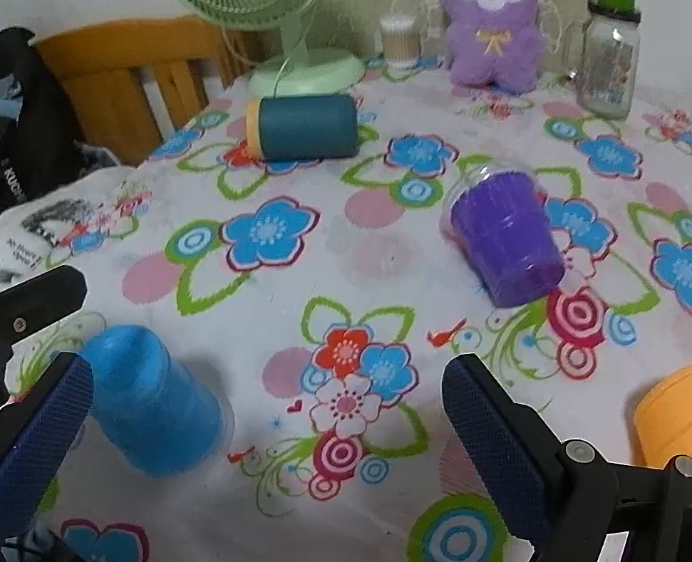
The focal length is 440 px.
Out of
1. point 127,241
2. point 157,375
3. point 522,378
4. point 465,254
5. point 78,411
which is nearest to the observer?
point 78,411

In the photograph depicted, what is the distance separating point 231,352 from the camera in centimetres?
28.8

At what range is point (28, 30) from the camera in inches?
28.74

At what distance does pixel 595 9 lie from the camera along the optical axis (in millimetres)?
381

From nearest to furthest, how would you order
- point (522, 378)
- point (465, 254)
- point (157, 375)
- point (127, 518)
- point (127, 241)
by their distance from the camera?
point (157, 375), point (127, 518), point (522, 378), point (465, 254), point (127, 241)

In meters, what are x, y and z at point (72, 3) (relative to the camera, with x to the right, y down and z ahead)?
(-0.574, -0.602, 0.671)

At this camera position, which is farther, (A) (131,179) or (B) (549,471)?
(A) (131,179)

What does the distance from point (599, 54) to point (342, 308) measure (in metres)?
0.432

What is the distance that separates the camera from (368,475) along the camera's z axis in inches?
8.84

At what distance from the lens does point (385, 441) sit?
23.8 centimetres

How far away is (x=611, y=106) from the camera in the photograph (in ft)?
1.444

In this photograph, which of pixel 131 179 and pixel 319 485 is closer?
pixel 319 485

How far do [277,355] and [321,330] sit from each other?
0.034 m

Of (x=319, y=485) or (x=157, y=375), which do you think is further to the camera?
(x=319, y=485)

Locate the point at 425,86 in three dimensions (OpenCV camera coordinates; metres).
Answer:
(0.116, -0.257, 0.545)

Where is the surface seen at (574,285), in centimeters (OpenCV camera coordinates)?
(17.1, 0.8, 29.6)

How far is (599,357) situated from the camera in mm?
255

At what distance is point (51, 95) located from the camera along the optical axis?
774mm

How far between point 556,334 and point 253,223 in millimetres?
266

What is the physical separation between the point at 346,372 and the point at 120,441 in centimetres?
14.0

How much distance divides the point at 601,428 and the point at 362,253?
0.715 ft

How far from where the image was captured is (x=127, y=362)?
0.189 m

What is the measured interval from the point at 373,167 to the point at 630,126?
348 millimetres
